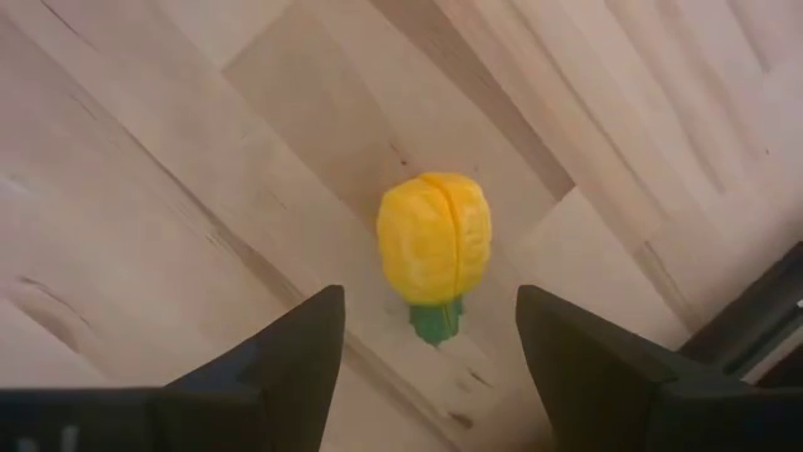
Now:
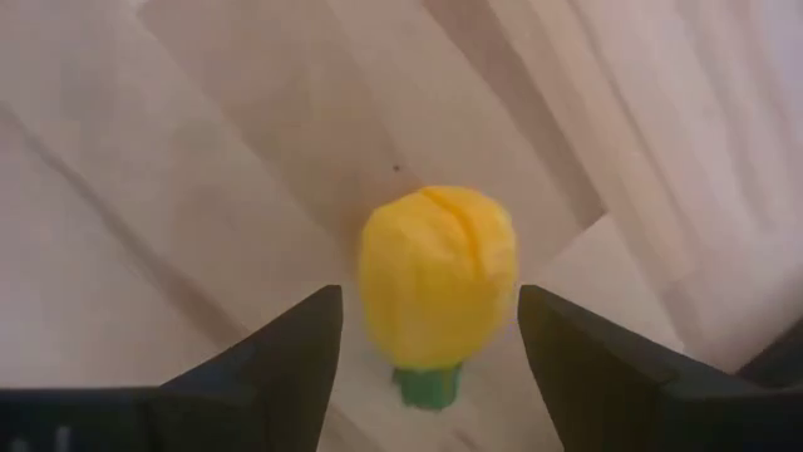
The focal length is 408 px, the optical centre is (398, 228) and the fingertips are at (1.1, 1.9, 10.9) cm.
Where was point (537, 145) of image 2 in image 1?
[509, 135]
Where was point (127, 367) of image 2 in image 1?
[215, 315]
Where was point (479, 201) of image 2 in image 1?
[459, 179]
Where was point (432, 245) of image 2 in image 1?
[424, 209]
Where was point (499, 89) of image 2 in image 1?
[474, 95]
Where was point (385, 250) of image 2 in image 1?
[392, 215]
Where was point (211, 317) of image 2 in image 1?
[272, 277]
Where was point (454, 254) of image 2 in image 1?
[440, 215]
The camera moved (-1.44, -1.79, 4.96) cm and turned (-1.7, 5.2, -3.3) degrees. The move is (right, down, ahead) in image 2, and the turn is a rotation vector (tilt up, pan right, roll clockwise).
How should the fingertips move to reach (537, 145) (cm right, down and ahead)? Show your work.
Same point in image 1: (509, 135)
Lens distortion: small
Without the rotation = (509, 135) rotated by (1.7, -5.2, 3.3) degrees = (476, 130)
Disparity in x = 476 - 537 = -61 px
Pixels from centre = 476 - 398 = 78 px
Depth = (focal length · move right - pixels from centre · move ahead) / disparity = (408 · (-1.44) - 78 · 4.96) / (-61) = (-587.52 - 386.88) / (-61) = -974.4 / (-61) = 16.0 cm
Right of the camera = (x - centre x) · depth / focal length = (537 - 398) · 16.0 / 408 = 5.5 cm
Down from the camera = (y - centre y) · depth / focal length = (145 - 228) · 16.0 / 408 = -3.3 cm
From the fingertips = (right, down, depth) - fingertips = (5.5, -3.3, 16.0) - (1.1, 1.9, 10.9) = (4.4, -5.2, 5.1) cm
Between the fingers? no
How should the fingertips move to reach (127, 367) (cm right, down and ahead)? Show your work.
Same point in image 1: (215, 315)
Lens distortion: small
Without the rotation = (215, 315) rotated by (1.7, -5.2, 3.3) degrees = (165, 294)
Disparity in y = 294 - 367 = -73 px
Pixels from centre = 294 - 228 = 66 px
Depth = (focal length · move down - pixels from centre · move ahead) / disparity = (408 · (-1.79) - 66 · 4.96) / (-73) = (-730.32 - 327.36) / (-73) = -1057.68 / (-73) = 14.5 cm
Right of the camera = (x - centre x) · depth / focal length = (127 - 398) · 14.5 / 408 = -9.6 cm
Down from the camera = (y - centre y) · depth / focal length = (367 - 228) · 14.5 / 408 = 4.9 cm
From the fingertips = (right, down, depth) - fingertips = (-9.6, 4.9, 14.5) - (1.1, 1.9, 10.9) = (-10.7, 3.0, 3.6) cm
Between the fingers? no
